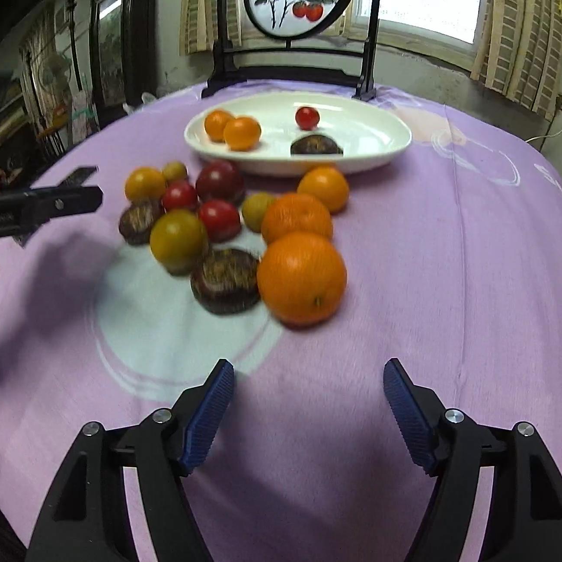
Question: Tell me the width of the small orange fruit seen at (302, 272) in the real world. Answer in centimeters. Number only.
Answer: 4.3

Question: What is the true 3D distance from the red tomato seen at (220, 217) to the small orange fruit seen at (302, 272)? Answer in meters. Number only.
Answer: 0.084

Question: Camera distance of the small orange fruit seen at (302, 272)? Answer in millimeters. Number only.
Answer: 118

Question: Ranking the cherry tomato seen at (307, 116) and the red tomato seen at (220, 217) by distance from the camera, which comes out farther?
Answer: cherry tomato

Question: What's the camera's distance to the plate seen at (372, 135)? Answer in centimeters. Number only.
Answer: 28.5

